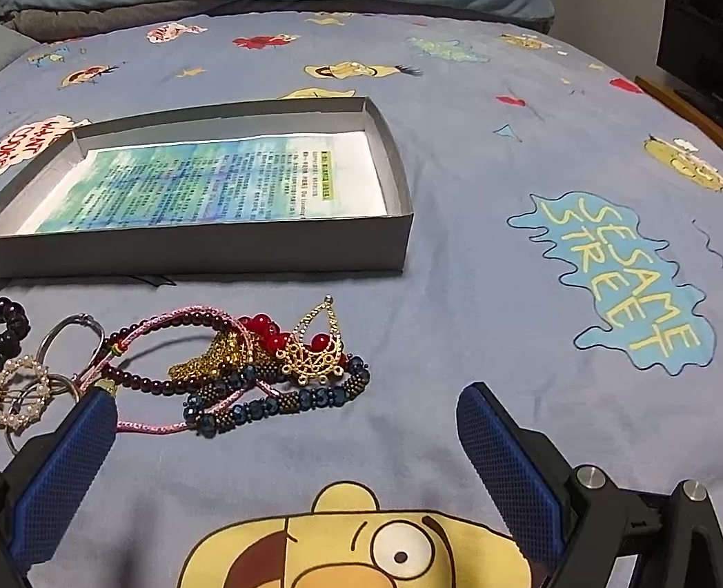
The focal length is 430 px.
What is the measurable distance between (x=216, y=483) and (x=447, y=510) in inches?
3.51

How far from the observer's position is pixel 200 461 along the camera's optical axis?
0.491ft

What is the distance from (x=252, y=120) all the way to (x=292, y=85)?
0.553 feet

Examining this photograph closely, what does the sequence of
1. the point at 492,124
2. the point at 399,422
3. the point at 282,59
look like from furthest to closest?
1. the point at 282,59
2. the point at 492,124
3. the point at 399,422

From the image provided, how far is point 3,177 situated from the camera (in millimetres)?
321

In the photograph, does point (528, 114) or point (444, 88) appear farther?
point (444, 88)

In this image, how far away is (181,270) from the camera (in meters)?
0.223

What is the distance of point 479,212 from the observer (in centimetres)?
28.3

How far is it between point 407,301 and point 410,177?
128 millimetres

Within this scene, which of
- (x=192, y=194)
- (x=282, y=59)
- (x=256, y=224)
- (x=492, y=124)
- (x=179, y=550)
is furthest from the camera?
(x=282, y=59)

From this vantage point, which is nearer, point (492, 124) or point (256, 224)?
point (256, 224)

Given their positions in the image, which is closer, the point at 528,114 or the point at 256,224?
the point at 256,224

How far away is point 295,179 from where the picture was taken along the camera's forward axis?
30.8 cm

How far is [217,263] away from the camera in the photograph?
221 millimetres

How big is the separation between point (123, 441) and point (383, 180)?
0.232m

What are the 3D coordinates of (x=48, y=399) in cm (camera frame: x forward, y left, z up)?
(15.7, 14.5, -5.3)

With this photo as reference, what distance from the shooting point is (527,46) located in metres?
0.762

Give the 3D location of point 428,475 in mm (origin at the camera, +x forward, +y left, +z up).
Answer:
(155, -28, -71)

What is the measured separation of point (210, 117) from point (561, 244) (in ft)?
1.014

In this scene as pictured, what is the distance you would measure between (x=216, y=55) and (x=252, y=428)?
26.52 inches

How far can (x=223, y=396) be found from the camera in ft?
0.556

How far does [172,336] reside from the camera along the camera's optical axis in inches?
7.59

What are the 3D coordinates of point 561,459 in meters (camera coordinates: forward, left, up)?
(0.080, -0.044, -0.035)
